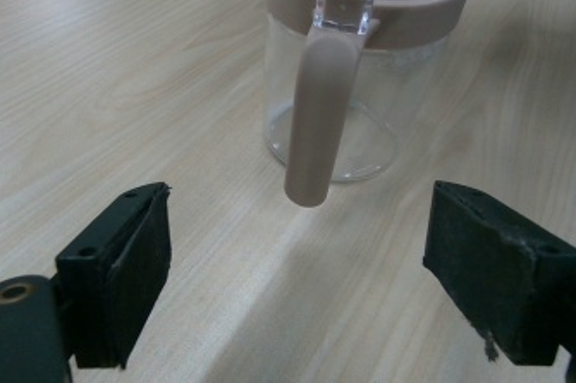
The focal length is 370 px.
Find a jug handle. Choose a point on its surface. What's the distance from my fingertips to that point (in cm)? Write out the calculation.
Where the fingertips would meet: pixel (301, 202), depth ≈ 11.4 cm
Jug handle: pixel (334, 47), depth ≈ 11.3 cm
Forward = object depth - fingertip depth = 11.3 - 11.4 = -0.1 cm
Right of the fingertips ≈ 1.0 cm
Down from the fingertips ≈ -4.7 cm
Distance = √(forward² + right² + down²) = √((-0.1)² + 1.0² + (-4.7)²) = 4.8 cm
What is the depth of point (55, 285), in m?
0.067
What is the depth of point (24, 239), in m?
0.167
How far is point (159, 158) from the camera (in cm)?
20.2
